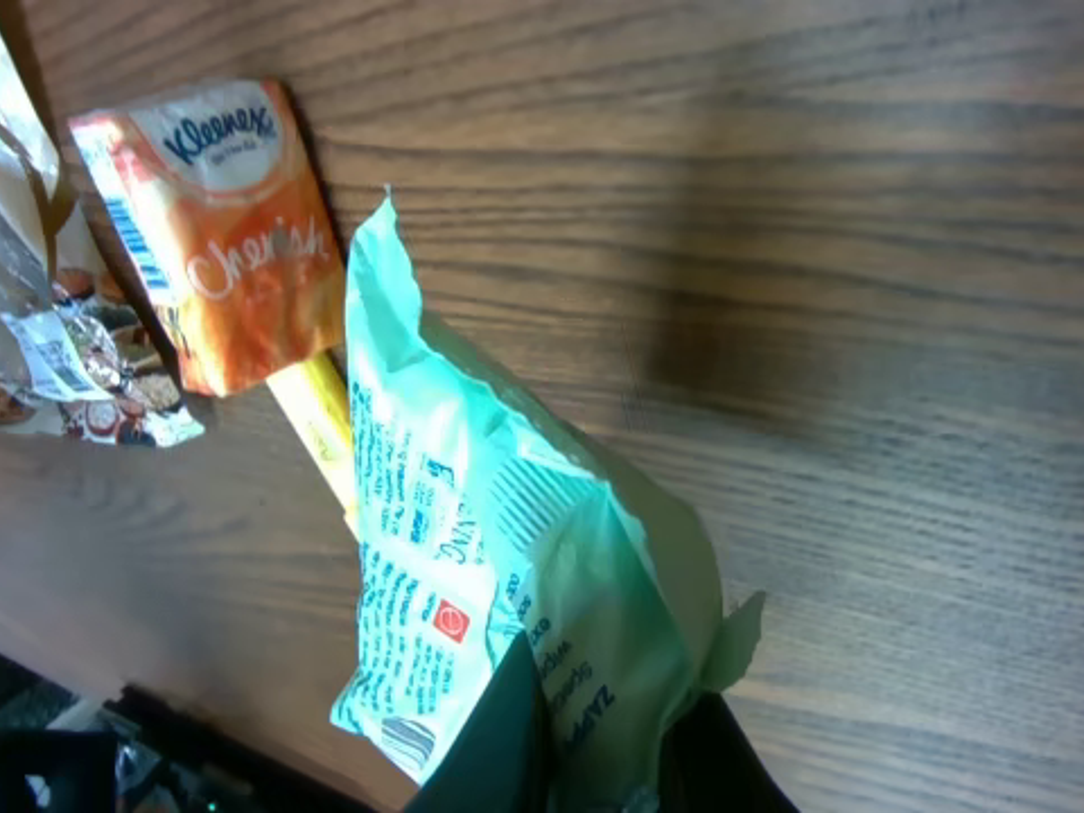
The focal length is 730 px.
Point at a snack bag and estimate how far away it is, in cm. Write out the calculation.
Location: (197, 161)
Edge pixels: (169, 95), (289, 364)
Apparent size = √((289 - 169)² + (364 - 95)²) = 295 px
Actual size ≈ 7.3 cm
Depth = focal length × actual size / apparent size = 730 × 7.3 / 295 = 18.1 cm
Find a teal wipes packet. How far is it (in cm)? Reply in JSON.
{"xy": [527, 540], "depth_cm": 8.6}
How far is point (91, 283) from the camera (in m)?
0.276
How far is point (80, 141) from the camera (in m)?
0.177
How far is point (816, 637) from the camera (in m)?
0.207
